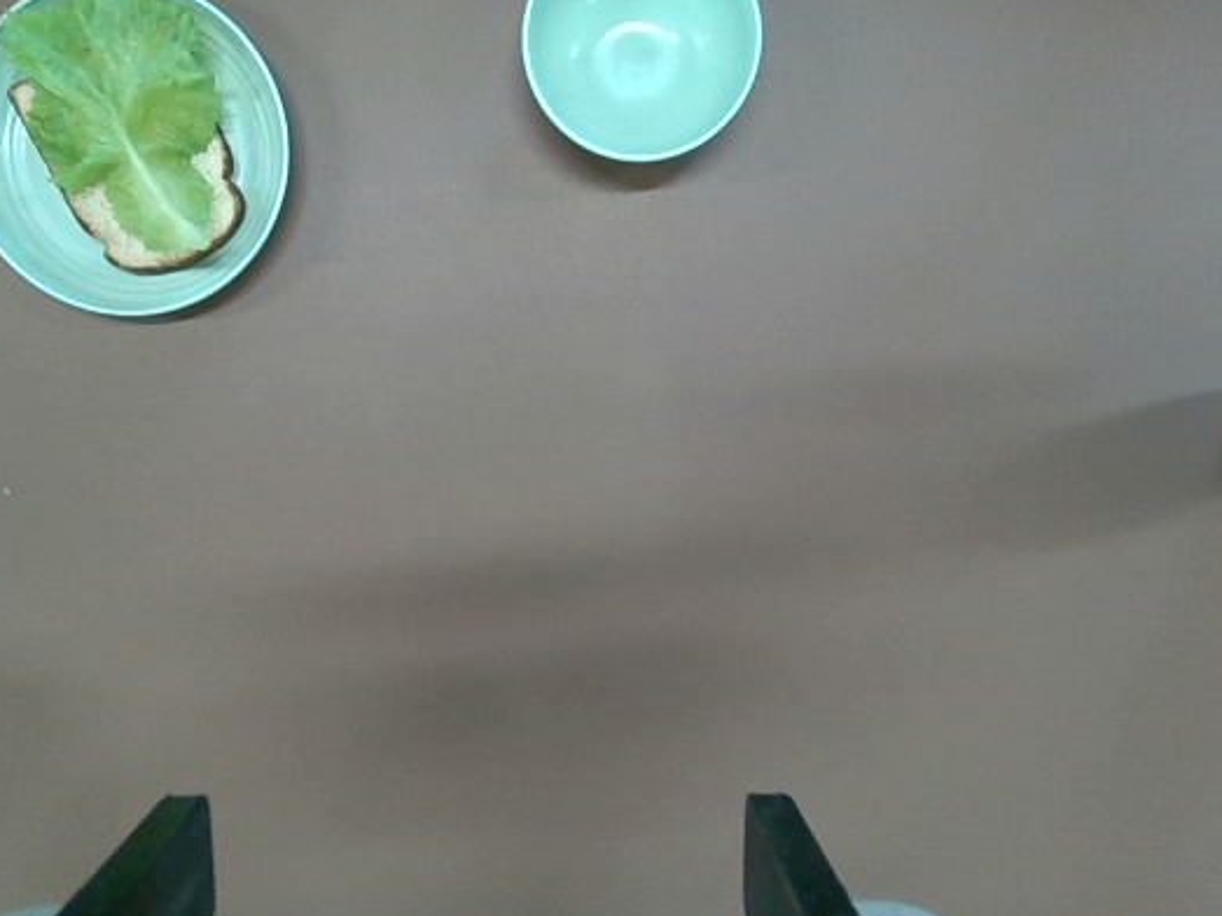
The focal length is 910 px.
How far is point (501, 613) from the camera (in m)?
0.604
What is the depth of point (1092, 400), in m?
0.590
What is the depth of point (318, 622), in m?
0.604
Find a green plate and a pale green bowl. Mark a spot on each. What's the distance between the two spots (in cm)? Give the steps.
Green plate: pixel (24, 216), depth ≈ 55.3 cm
Pale green bowl: pixel (641, 36), depth ≈ 54.6 cm
Difference in the image plane ≈ 39.4 cm
Depth difference = 55.3 − 54.6 = 0.7 cm
Straight-line distance = √(difference in the image plane² + depth difference²) = √(39.4² + 0.7²) = 39.4 cm
